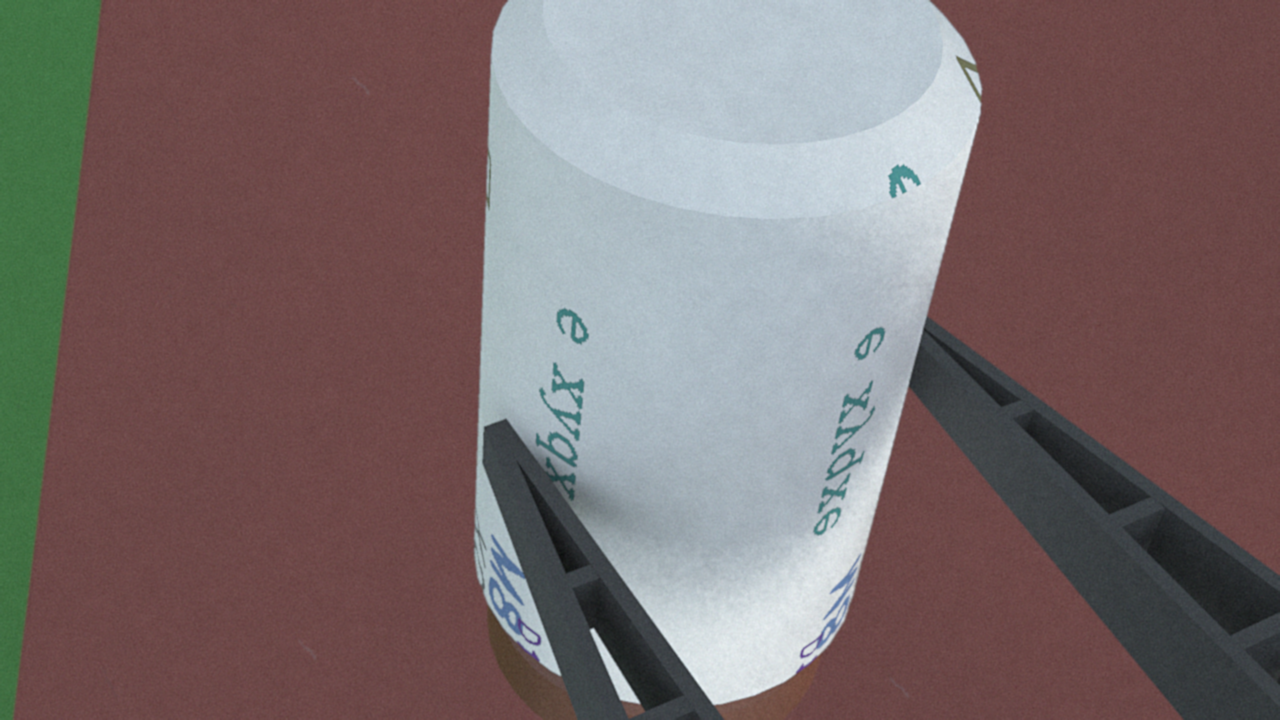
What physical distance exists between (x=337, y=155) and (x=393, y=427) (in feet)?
0.287

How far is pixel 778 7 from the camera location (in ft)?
0.757

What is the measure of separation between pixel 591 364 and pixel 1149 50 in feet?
1.301

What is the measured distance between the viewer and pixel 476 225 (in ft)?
1.872

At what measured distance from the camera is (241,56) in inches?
22.88

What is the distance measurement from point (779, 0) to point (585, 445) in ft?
0.205

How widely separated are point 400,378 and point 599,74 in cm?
35.3

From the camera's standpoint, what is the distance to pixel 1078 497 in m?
0.250

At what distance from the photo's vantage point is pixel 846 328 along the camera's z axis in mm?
228

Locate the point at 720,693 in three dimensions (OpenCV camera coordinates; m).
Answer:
(0.012, 0.050, 0.276)

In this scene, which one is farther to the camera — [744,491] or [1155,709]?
[1155,709]

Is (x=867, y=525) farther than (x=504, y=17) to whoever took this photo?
Yes

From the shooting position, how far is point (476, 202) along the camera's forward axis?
0.572m

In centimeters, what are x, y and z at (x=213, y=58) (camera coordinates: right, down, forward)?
(-13.4, -9.5, 58.1)

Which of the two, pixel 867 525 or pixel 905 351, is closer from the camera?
pixel 905 351

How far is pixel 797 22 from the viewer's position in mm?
229

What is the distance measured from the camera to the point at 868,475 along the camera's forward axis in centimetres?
25.9
